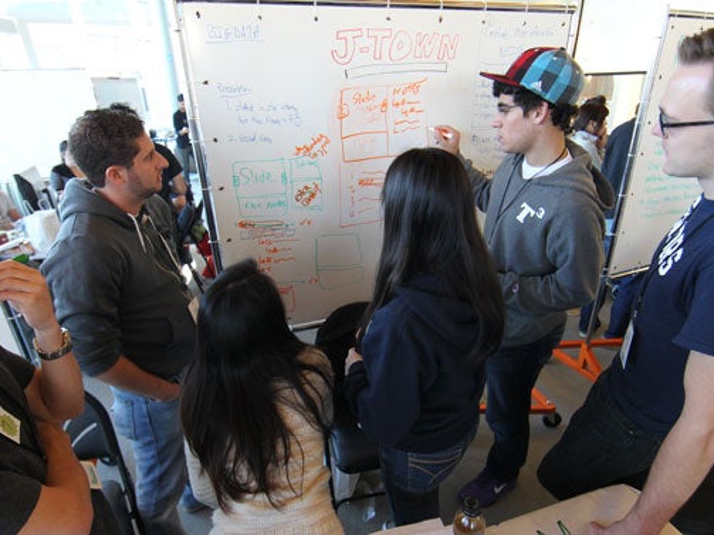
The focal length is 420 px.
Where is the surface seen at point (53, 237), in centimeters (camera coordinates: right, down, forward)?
(-226, -22, 313)

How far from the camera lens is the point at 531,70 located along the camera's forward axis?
149 cm

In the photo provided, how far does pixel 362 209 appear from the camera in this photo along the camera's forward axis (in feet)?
6.51

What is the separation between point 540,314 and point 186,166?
790 cm

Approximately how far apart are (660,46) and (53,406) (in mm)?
2912

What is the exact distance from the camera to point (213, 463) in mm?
1103

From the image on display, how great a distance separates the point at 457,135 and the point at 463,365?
1.15 meters

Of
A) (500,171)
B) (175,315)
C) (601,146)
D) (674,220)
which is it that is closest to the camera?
(175,315)

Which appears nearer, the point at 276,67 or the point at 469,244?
the point at 469,244

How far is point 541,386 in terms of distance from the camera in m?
2.79

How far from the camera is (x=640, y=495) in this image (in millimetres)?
899

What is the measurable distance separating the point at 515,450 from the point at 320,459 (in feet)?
3.78

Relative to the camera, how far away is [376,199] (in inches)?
78.9

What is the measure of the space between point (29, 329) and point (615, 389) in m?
3.21

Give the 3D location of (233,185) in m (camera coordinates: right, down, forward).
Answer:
(-0.50, -0.33, 1.70)

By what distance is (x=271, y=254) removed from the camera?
190 cm

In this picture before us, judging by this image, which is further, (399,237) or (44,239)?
(44,239)

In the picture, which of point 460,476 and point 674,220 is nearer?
point 460,476

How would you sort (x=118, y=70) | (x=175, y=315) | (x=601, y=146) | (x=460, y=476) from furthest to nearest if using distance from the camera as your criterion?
(x=118, y=70), (x=601, y=146), (x=460, y=476), (x=175, y=315)

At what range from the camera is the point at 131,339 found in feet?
4.75

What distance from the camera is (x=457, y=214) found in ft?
3.60

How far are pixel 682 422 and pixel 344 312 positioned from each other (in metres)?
1.32

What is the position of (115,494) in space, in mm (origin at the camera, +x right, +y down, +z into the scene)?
(-816, 768, 1424)
